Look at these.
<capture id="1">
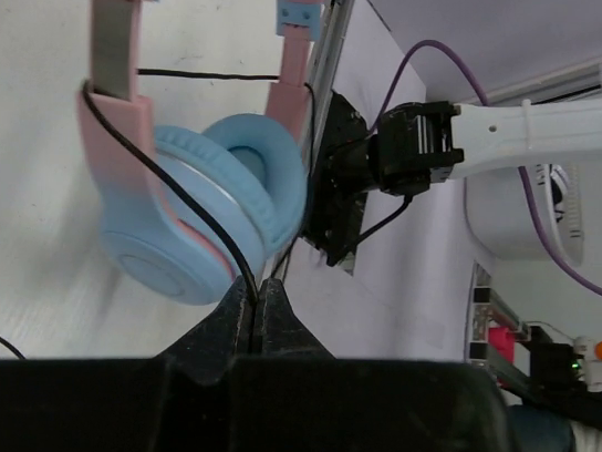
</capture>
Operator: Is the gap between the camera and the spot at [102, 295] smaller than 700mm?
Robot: yes
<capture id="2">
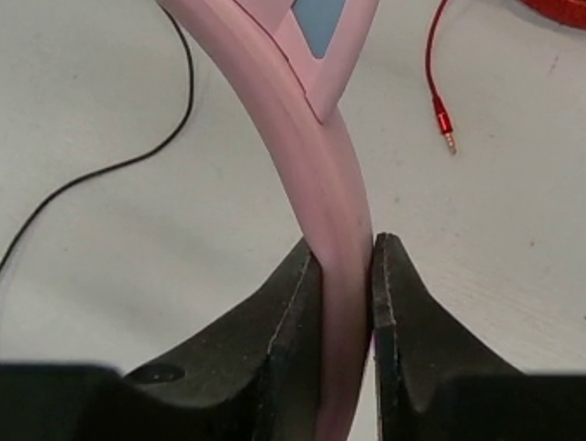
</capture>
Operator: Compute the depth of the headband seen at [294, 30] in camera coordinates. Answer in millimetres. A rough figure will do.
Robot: Around 112mm.
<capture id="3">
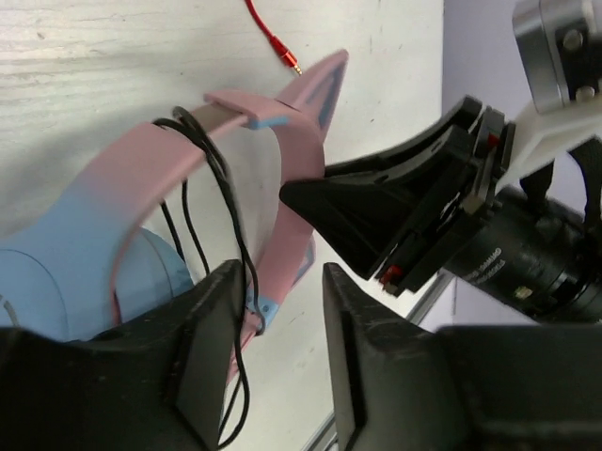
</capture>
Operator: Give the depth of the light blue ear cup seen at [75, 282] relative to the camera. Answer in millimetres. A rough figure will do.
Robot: The depth is 107mm.
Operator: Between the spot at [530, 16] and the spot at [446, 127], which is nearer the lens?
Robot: The spot at [530, 16], I think.
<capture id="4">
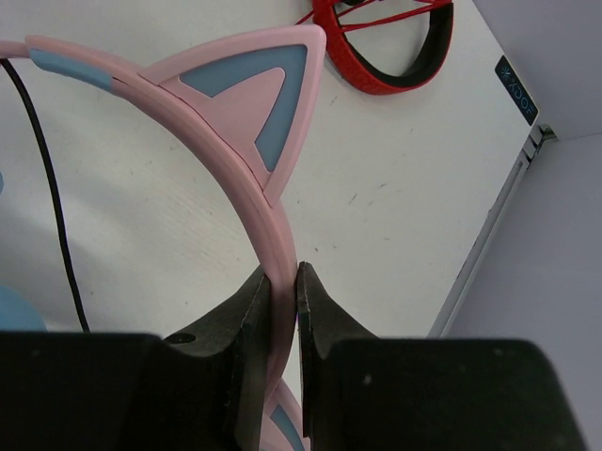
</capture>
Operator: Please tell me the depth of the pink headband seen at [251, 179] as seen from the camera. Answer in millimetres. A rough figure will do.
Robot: Estimated at 114mm.
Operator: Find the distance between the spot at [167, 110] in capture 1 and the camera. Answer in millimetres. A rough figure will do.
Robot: Its depth is about 368mm.
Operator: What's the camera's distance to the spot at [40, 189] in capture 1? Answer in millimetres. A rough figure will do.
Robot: Its depth is about 282mm.
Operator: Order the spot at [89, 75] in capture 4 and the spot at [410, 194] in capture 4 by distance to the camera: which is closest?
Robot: The closer one is the spot at [89, 75] in capture 4.
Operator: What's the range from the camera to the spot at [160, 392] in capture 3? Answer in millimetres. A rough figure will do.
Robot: Roughly 64mm from the viewpoint.
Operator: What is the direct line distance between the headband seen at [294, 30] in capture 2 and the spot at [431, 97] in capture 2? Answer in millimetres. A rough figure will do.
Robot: About 308mm.
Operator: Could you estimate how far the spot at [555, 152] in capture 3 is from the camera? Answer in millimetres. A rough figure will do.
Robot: Roughly 146mm.
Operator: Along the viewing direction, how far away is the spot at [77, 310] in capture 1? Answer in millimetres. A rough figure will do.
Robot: The depth is 290mm.
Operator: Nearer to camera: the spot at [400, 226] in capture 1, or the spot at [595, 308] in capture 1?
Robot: It's the spot at [400, 226] in capture 1.
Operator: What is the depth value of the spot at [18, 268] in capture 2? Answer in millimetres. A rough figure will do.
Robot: I'd estimate 425mm.
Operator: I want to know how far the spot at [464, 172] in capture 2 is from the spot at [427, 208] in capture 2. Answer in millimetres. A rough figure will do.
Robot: About 31mm.
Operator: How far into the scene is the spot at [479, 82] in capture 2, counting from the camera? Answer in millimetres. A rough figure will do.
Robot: It's roughly 403mm from the lens.
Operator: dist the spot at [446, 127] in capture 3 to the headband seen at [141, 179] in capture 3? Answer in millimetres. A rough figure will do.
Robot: roughly 150mm
